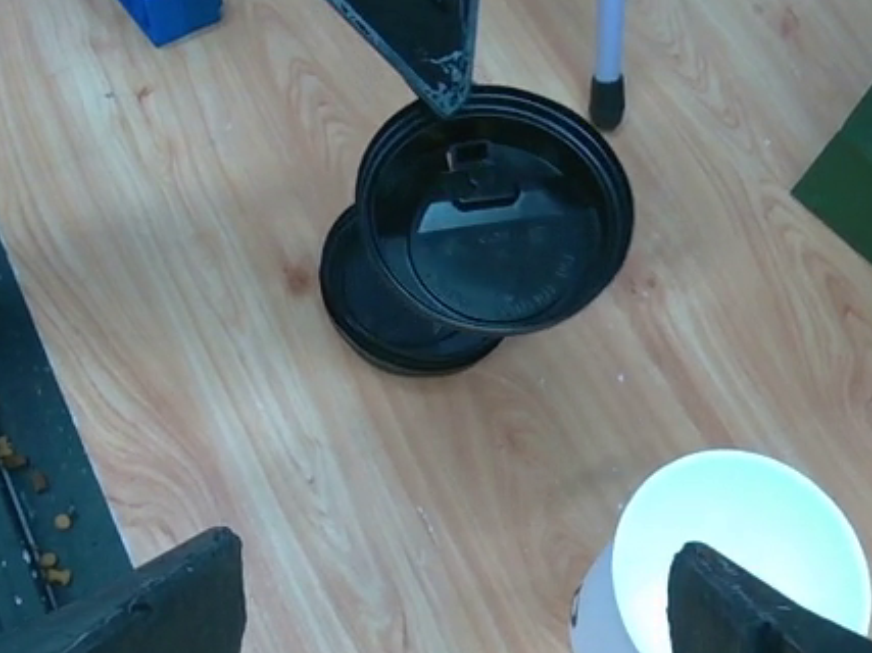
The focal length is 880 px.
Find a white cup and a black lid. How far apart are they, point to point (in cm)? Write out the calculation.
White cup: at (730, 500), depth ≈ 29.3 cm
Black lid: at (495, 207), depth ≈ 29.7 cm
Gap across the image ≈ 12.6 cm
Depth gap = 29.7 - 29.3 = 0.4 cm
Total distance = sqrt(gap across the image^2 + depth gap^2) = sqrt(12.6^2 + 0.4^2) = 12.6 cm
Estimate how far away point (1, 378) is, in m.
0.391
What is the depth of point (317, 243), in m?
0.427
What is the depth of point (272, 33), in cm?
46.7
